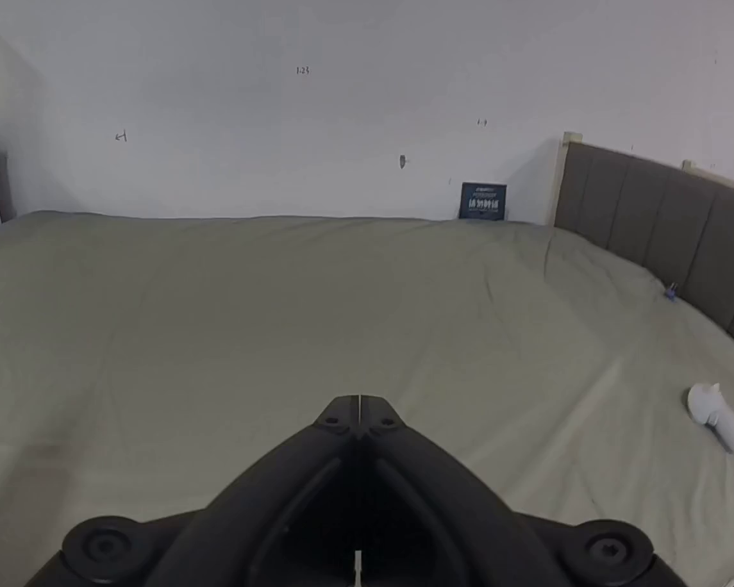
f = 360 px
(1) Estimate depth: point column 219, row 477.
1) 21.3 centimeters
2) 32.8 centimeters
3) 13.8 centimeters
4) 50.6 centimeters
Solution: 2)
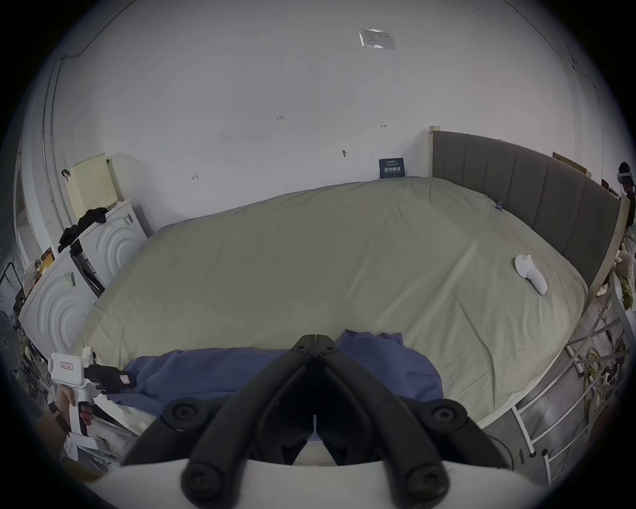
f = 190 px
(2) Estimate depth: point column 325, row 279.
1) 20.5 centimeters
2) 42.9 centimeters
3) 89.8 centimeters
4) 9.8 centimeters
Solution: 2)
